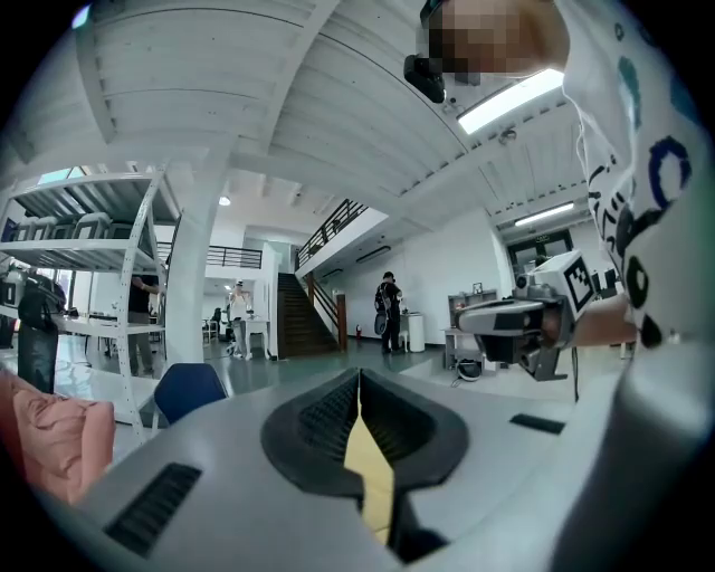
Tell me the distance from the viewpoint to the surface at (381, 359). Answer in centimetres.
275.9 centimetres

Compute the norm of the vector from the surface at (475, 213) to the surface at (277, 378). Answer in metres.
4.225 metres

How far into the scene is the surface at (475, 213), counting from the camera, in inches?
101.3 inches

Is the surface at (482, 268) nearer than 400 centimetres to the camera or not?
Yes

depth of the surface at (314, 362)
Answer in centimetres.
278.5 centimetres

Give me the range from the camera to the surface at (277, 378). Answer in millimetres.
2037 millimetres

